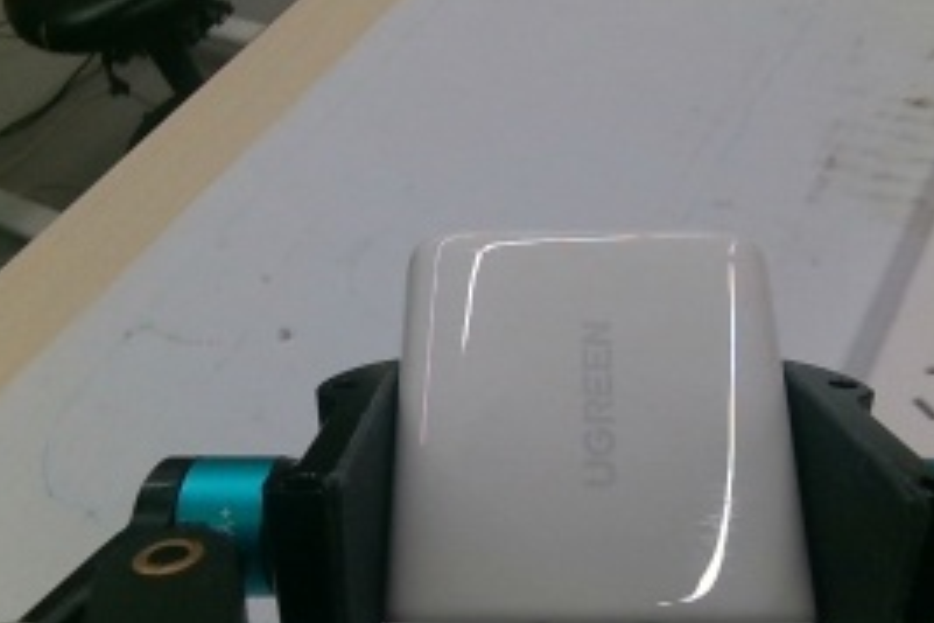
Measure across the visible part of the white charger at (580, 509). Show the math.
True size ≈ 4.9 cm
Edge pixels: (397, 509), (799, 509)
Size in pixels = 799 - 397 = 402 px
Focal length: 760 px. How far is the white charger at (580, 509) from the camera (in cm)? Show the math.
Distance from the camera = focal length × true size / size in pixels = 760 × 4.9 / 402 = 9.3 cm
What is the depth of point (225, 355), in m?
0.288
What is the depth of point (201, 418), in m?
0.274
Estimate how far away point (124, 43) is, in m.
0.960
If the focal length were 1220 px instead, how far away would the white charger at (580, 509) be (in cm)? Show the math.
Distance from the camera = focal length × true size / size in pixels = 1220 × 4.9 / 402 = 14.9 cm
